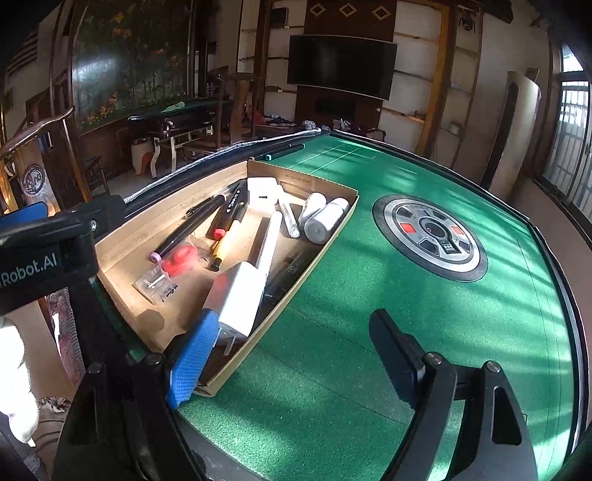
**Question:** From this vantage point, how far off is the spot at (336,69)?
A. 186.5 centimeters
B. 97.2 centimeters
**Answer:** A

**Question:** From this vantage point, how far off is the spot at (226,331)?
A. 9.8 centimeters
B. 14.2 centimeters
C. 20.7 centimeters
**Answer:** B

**Question:** From this vantage point, how far off is the spot at (159,206)?
A. 25.5 centimeters
B. 16.5 centimeters
C. 39.2 centimeters
D. 60.3 centimeters
**Answer:** A

